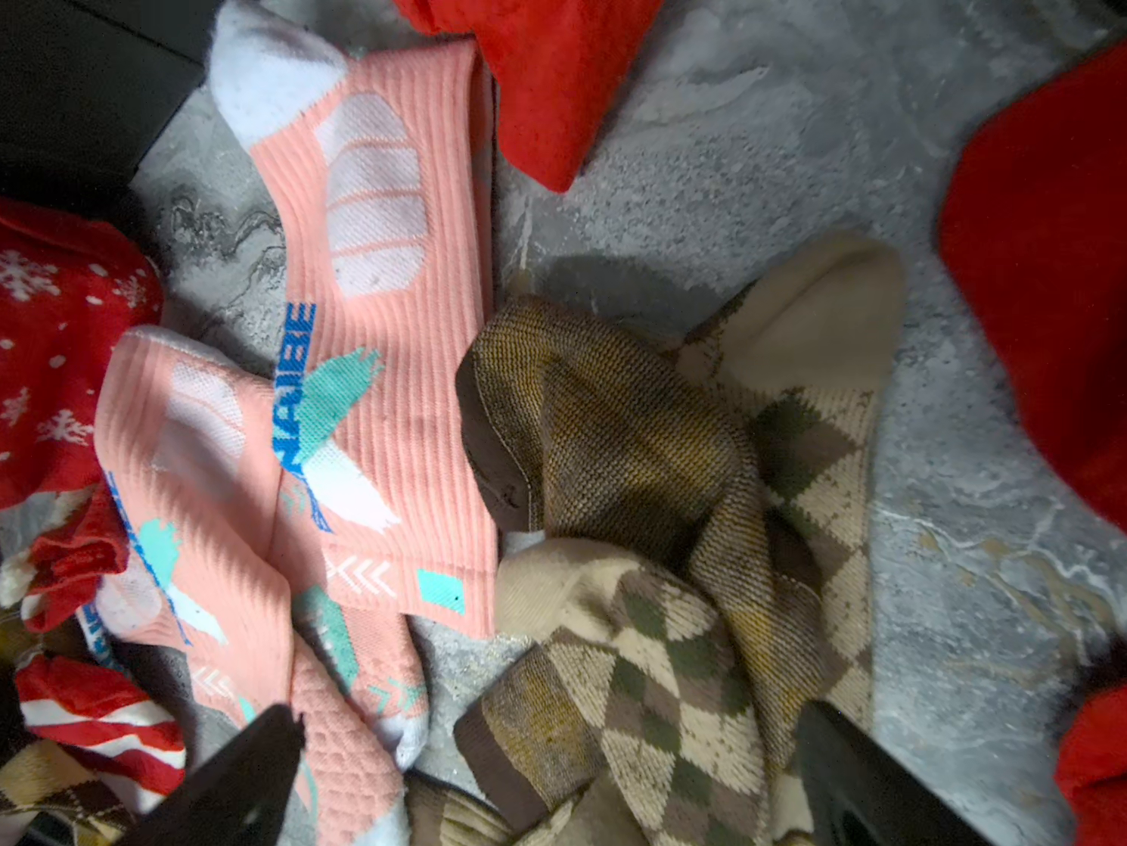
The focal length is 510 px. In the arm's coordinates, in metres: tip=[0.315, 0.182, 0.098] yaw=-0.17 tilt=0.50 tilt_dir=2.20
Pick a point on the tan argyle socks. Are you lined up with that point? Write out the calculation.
Tan argyle socks: at (666, 683)
Going straight down, the gripper lands at: (624, 624)
Error right in the image ~ 0.010 m
Error up in the image ~ -0.018 m
Image right, in the arm's axes = (cos(yaw), sin(yaw)) = (cos(-0.17), sin(-0.17)) = (0.986, -0.169)
Image up, in the arm's axes = (-sin(yaw), cos(yaw)) = (0.169, 0.986)
Move = error right * image right + error up * image up = 0.010 * (0.986, -0.169) + (-0.018) * (0.169, 0.986) = (0.007, -0.019) m
Goal = tip + move = (0.315, 0.182) + (0.007, -0.019) = (0.322, 0.163) m
Distance to move = sqrt(0.007**2 + (-0.019)**2) = 0.02025 m
Lined up (within 0.02 m)? 0.02025 >= 0.02, so no
